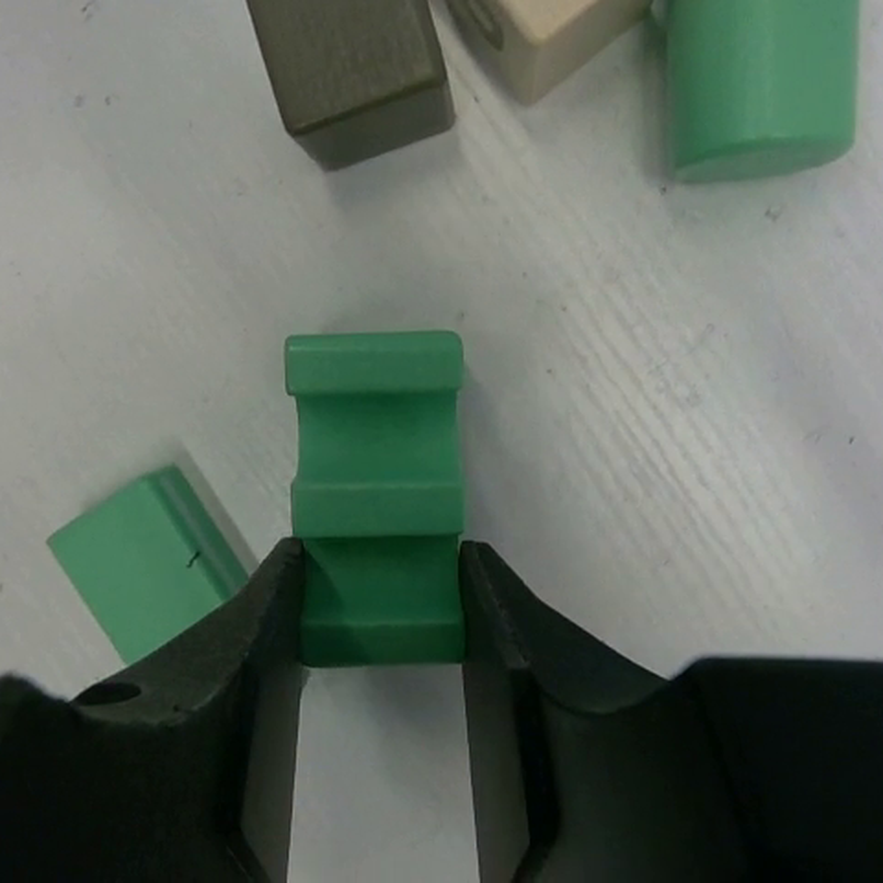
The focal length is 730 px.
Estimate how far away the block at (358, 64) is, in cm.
12.4
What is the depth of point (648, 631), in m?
0.15
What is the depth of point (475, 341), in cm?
15.3
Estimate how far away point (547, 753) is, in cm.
6.7
